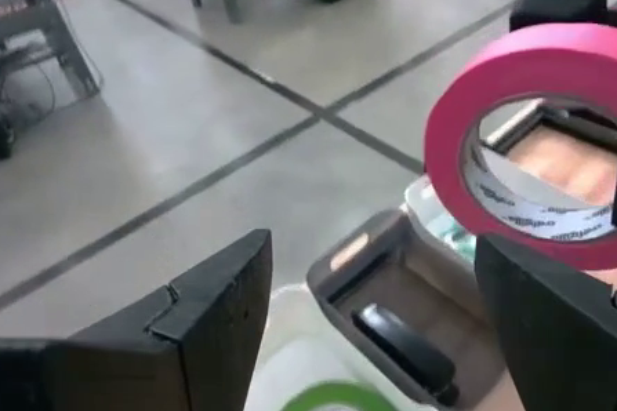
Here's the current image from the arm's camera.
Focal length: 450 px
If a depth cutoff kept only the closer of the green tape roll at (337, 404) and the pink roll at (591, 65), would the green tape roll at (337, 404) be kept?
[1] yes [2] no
2
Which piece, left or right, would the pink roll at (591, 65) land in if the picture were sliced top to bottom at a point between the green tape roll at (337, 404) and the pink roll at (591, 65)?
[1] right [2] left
1
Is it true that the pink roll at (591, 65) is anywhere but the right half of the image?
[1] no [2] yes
1
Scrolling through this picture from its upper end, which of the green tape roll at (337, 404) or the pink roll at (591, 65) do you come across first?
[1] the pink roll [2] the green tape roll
1
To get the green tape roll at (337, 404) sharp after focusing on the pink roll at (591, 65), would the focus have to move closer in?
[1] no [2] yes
1
